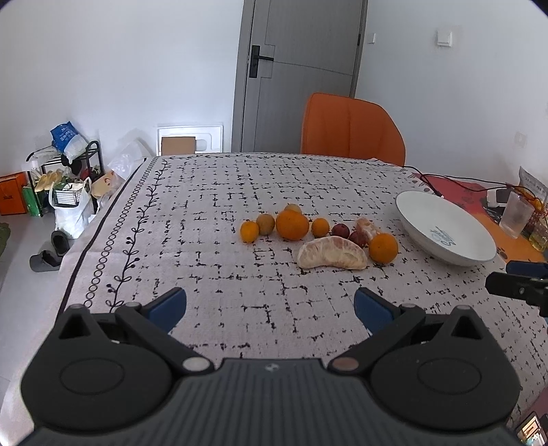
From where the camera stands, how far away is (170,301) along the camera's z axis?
0.114 meters

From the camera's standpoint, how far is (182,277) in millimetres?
253

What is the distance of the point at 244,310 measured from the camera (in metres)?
0.231

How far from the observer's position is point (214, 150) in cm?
170.8

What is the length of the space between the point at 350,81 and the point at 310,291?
187.7 centimetres

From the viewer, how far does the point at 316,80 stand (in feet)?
5.183

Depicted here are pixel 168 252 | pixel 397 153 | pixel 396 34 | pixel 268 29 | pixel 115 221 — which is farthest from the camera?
pixel 268 29

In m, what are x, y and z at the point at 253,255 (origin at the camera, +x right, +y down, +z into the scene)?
(-0.022, 0.031, 0.298)

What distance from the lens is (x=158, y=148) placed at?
5.242 ft

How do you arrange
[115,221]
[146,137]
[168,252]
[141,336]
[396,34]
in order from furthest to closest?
[146,137] > [396,34] > [115,221] > [168,252] > [141,336]

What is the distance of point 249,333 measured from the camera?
0.689 ft

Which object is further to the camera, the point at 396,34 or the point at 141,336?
the point at 396,34

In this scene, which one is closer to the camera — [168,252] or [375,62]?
[168,252]

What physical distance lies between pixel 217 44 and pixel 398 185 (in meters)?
1.503

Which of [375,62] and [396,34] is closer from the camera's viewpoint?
[396,34]

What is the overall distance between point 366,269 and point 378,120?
2.731 ft

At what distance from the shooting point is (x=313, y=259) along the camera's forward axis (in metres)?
0.288

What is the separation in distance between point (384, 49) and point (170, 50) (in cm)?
140.2

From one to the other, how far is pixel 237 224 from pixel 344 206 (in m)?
0.190

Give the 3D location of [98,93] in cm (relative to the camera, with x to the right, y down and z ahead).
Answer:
(-122.2, -95.2, 128.8)

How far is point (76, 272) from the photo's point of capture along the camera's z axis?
227mm

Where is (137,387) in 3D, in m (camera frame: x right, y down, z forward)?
(-0.032, 0.037, 0.045)

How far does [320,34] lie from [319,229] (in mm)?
1733
